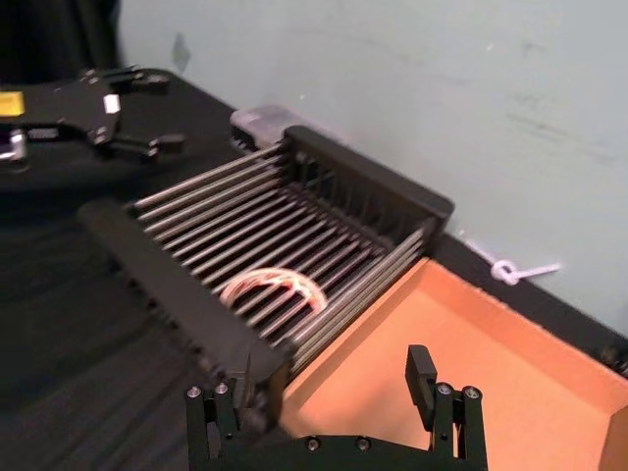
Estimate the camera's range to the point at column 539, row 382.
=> ~0.332 m
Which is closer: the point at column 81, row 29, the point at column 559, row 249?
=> The point at column 559, row 249
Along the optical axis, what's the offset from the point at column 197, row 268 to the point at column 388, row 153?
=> ~0.127 m
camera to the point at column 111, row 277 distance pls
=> ~0.370 m
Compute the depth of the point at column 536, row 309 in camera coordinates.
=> ~0.397 m
